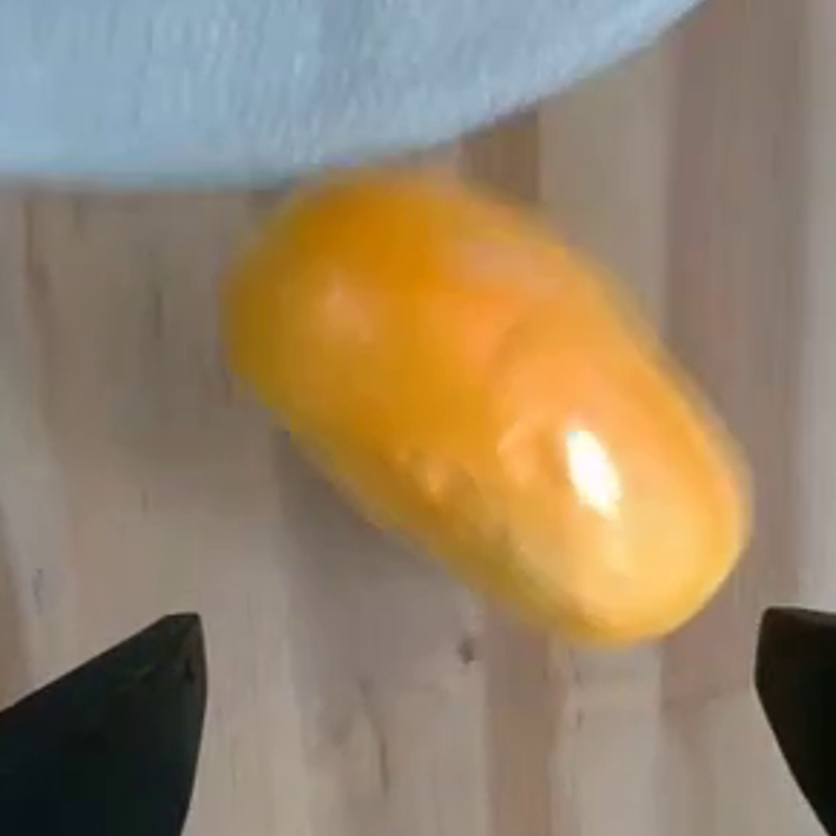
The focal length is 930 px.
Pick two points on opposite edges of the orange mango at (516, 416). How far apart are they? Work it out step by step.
Physical span ~ 11.1 cm
Endpoints: (261, 225), (728, 575)
Apparent span = sqrt((728 - 261)**2 + (575 - 225)**2) = 584 px
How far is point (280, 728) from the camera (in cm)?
22.1
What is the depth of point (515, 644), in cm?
22.4
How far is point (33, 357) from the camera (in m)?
0.192
